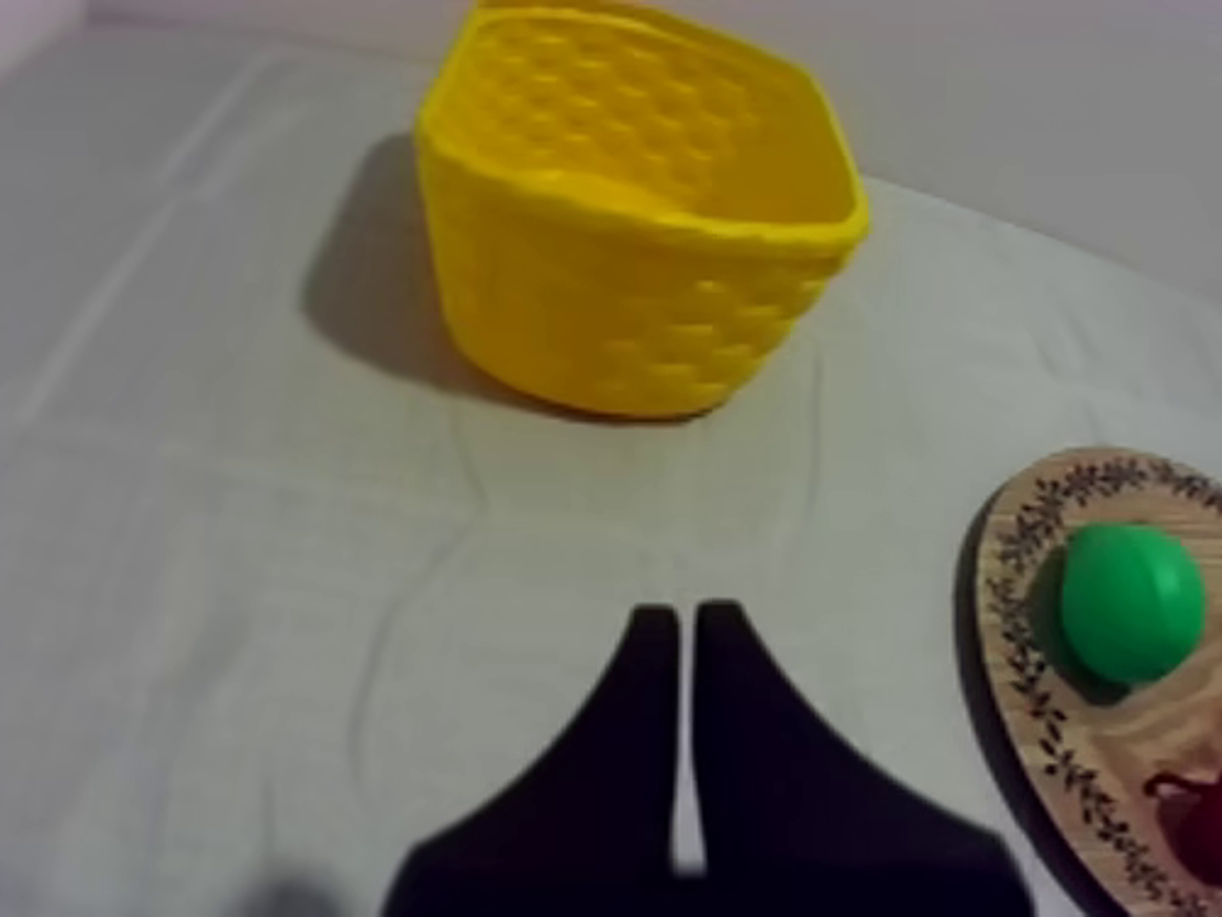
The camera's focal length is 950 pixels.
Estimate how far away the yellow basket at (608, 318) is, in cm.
37.9
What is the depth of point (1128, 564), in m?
0.359
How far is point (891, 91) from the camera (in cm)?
64.6
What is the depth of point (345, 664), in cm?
29.8
